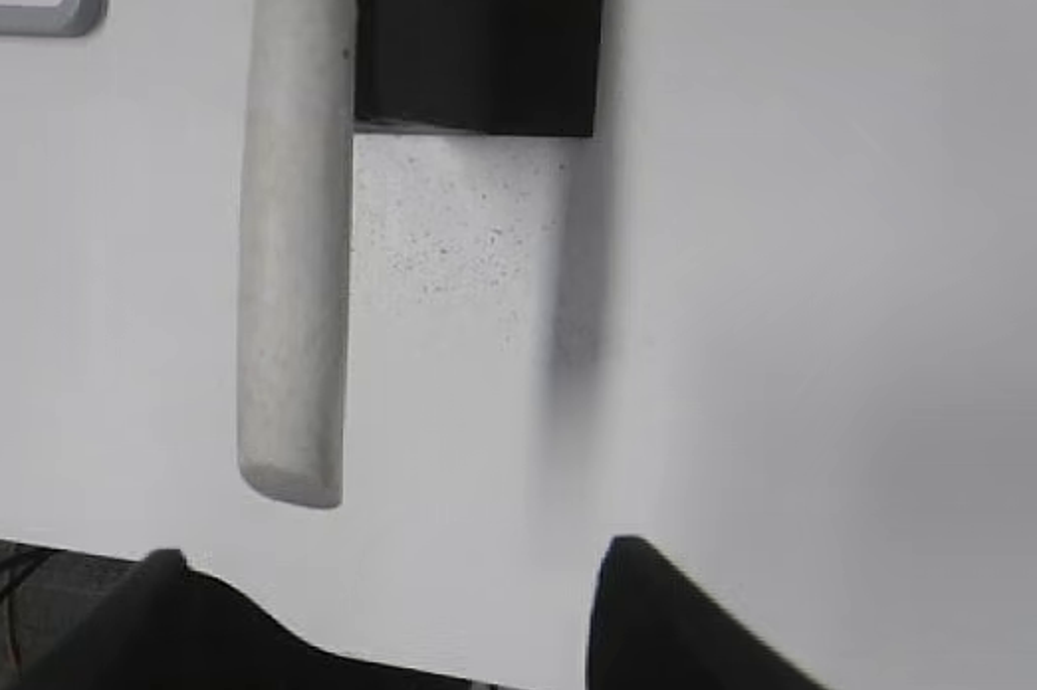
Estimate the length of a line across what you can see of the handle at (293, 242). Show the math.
True size ≈ 2.0 cm
Edges: (240, 241), (347, 244)
Size in pixels = sqrt((347 - 240)^2 + (244 - 241)^2) = 107 px
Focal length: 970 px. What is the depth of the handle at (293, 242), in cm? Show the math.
Distance from the camera = focal length * true size / size in pixels = 970 * 2.0 / 107 = 18.1 cm
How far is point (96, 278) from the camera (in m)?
0.353
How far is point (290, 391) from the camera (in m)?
0.175
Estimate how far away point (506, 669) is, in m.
0.346
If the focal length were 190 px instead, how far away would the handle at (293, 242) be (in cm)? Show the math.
Distance from the camera = focal length * true size / size in pixels = 190 * 2.0 / 107 = 3.6 cm
